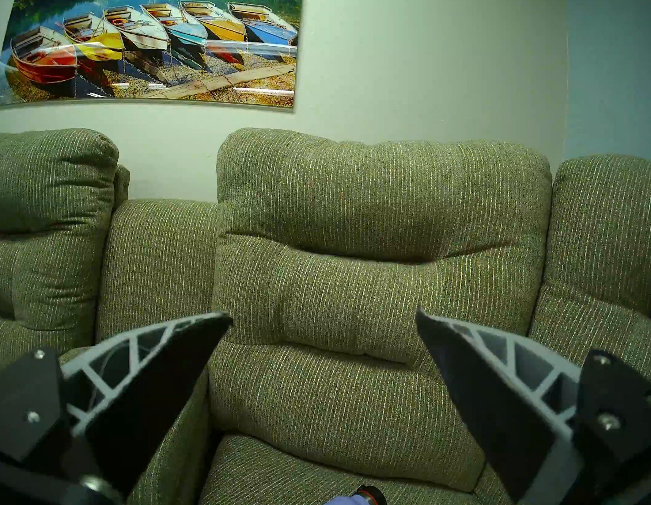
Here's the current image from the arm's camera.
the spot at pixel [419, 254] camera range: 23.1 inches.
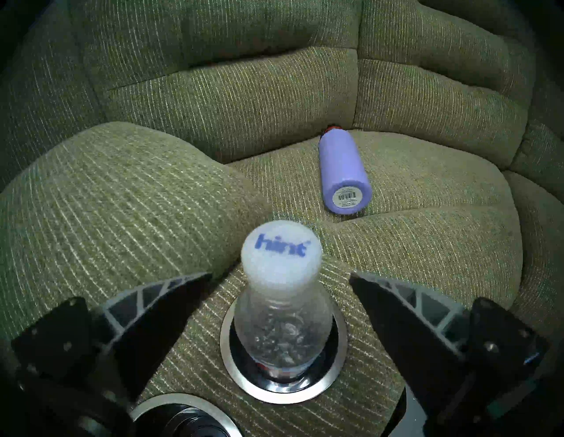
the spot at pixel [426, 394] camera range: 2.2 inches.
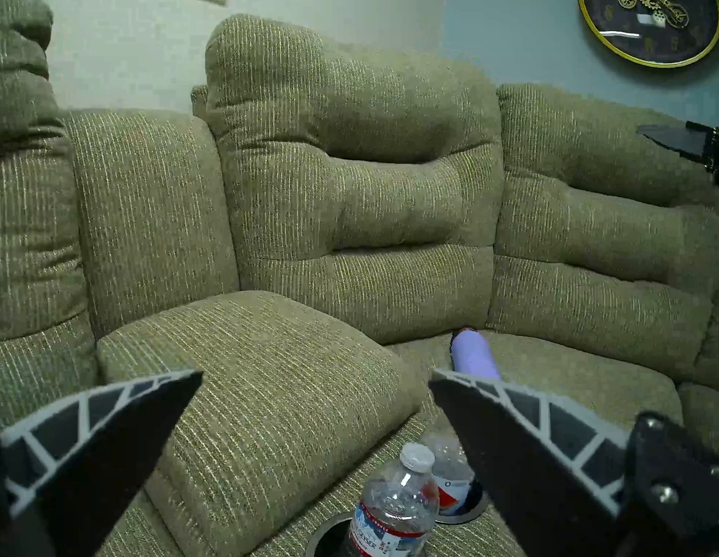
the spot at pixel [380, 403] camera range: 16.0 inches.
